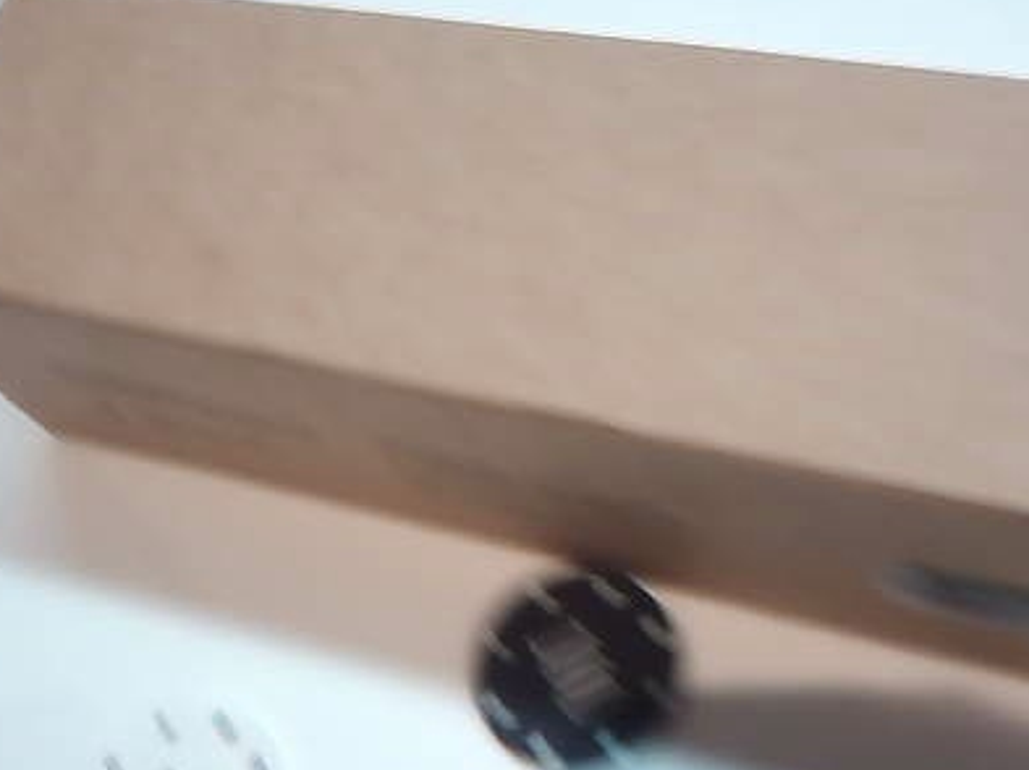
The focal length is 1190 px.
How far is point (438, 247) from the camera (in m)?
0.170
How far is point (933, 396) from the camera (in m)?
0.146
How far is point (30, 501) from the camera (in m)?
0.256
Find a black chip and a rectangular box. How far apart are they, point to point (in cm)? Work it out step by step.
Black chip: at (577, 658), depth ≈ 21.4 cm
Rectangular box: at (943, 362), depth ≈ 14.7 cm
Gap in the image plane ≈ 6.1 cm
Depth gap = 21.4 - 14.7 = 6.7 cm
Total distance = sqrt(gap in the image plane^2 + depth gap^2) = sqrt(6.1^2 + 6.7^2) = 9.1 cm
